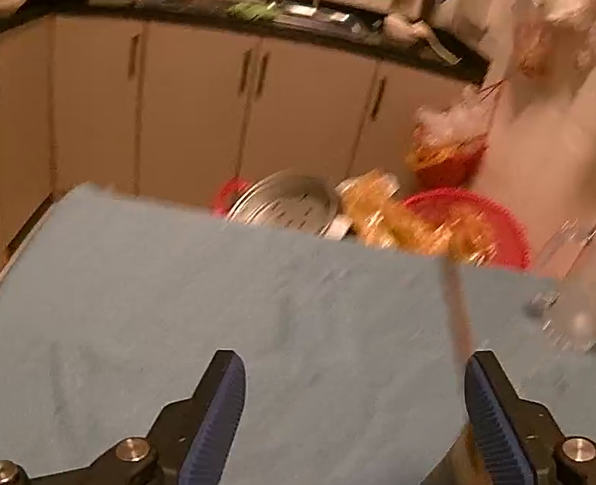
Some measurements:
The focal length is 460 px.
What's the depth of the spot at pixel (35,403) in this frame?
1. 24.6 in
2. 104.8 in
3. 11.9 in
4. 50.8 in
3
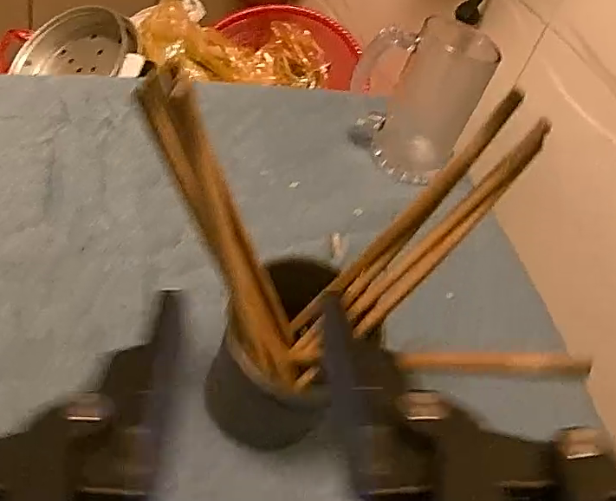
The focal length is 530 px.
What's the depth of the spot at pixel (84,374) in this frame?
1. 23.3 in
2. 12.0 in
2
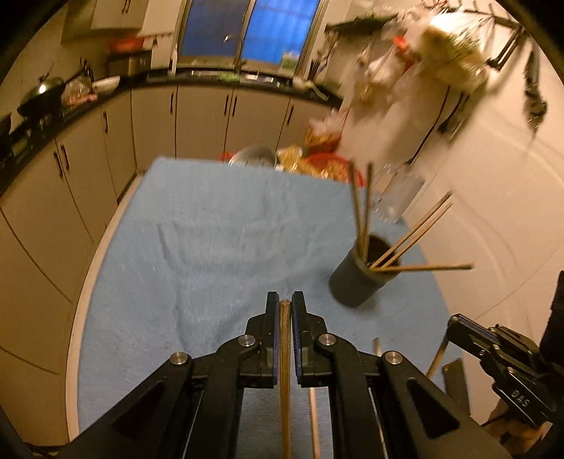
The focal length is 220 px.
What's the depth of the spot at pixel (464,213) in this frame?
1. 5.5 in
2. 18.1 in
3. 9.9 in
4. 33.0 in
2
